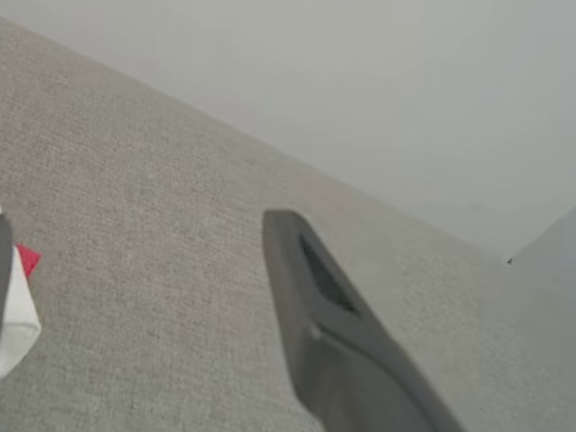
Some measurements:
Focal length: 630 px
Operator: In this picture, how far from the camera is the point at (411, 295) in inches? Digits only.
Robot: 15.2
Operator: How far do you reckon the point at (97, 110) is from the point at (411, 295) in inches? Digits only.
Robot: 8.1
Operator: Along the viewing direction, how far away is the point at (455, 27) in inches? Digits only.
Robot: 24.9
